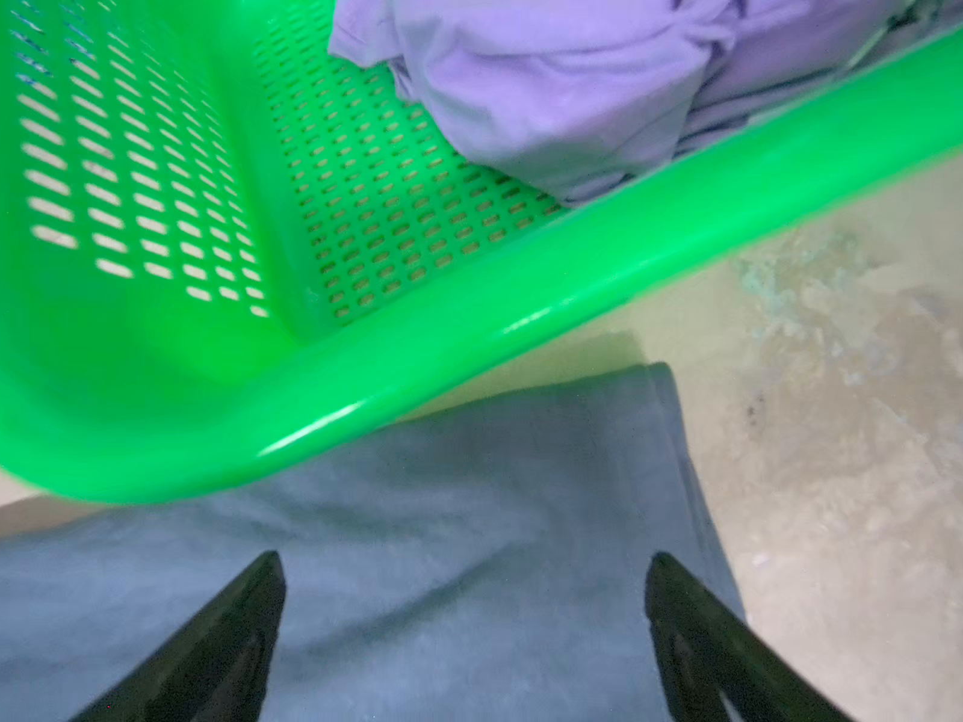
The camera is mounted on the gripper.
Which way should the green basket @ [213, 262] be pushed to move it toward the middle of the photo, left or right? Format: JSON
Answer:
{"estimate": "right"}
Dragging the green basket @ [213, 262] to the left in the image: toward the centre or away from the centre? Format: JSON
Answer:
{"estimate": "away from the centre"}
